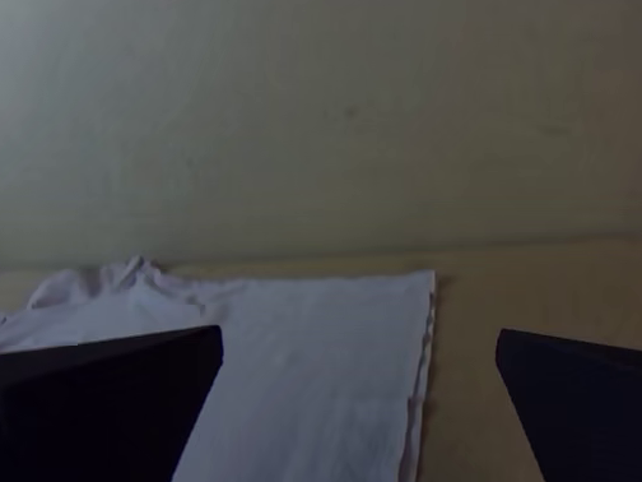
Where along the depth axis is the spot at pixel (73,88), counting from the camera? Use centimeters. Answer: 64.2 cm, roughly.
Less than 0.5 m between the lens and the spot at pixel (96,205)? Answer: No
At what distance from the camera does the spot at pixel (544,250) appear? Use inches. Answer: 19.4 in.
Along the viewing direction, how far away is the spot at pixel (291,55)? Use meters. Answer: The spot at pixel (291,55) sits about 0.540 m away.
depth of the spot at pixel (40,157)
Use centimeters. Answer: Depth: 70.7 cm.
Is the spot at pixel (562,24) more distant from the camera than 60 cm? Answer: No
